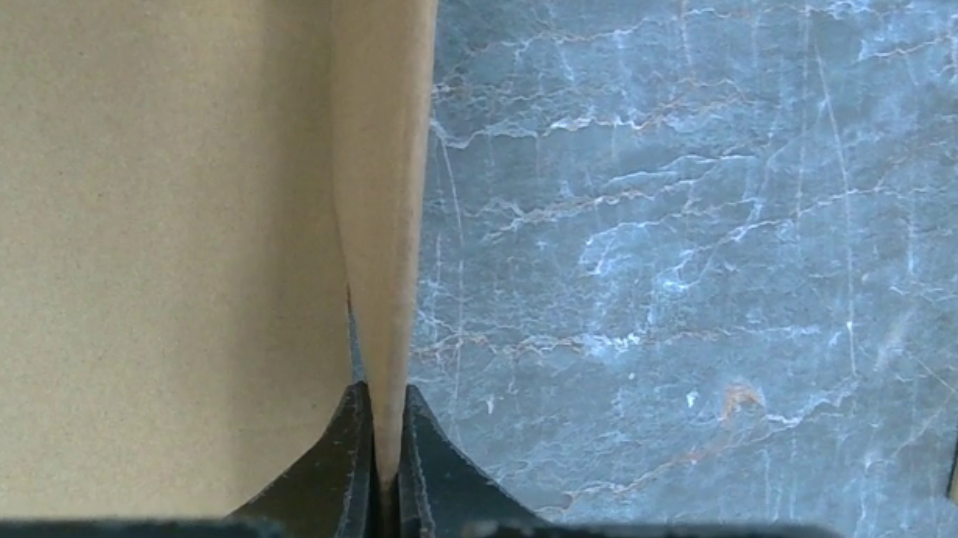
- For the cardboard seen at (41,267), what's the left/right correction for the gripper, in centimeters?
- left by 6.7 cm
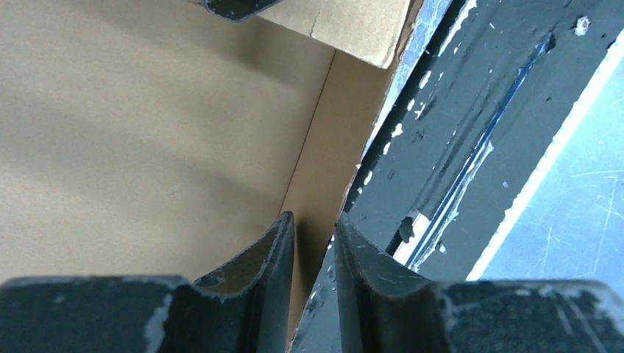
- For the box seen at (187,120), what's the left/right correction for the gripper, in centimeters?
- left by 6.1 cm
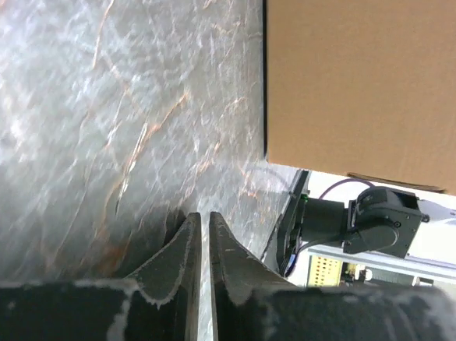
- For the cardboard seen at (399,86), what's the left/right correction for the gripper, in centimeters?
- right by 11.9 cm
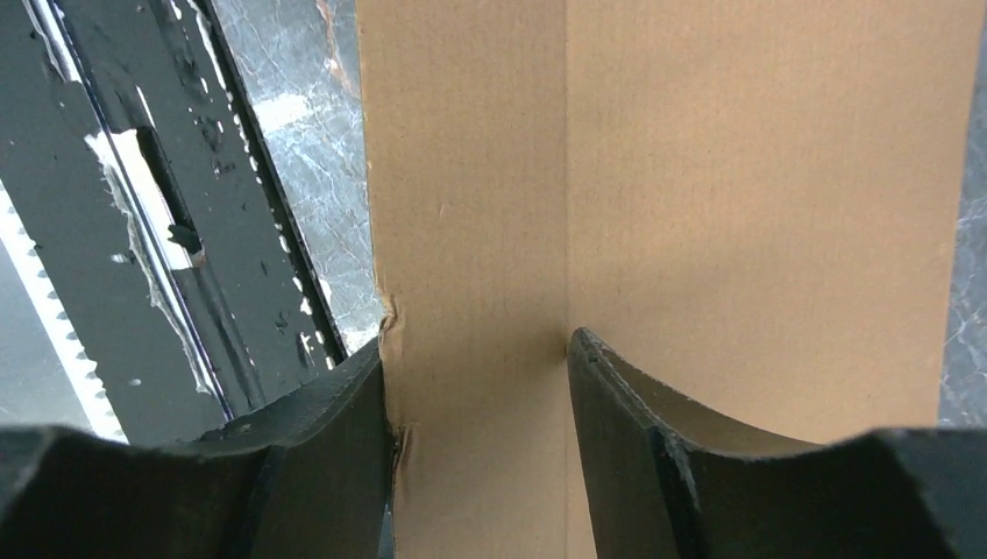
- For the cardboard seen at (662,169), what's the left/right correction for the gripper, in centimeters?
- right by 5.5 cm
